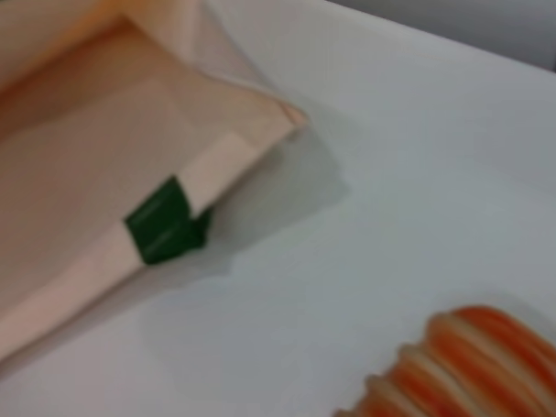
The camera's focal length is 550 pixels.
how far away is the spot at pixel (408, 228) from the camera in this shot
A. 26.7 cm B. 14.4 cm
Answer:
A.
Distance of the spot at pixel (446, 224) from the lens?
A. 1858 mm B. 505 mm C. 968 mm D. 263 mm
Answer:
D.
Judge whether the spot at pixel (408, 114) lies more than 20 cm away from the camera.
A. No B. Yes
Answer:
B.
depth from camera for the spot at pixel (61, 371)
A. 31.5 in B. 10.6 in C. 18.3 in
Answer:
B.
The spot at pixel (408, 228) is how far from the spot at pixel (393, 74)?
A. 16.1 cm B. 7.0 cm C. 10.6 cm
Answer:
C.
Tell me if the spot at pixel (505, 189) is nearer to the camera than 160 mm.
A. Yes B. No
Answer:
B.
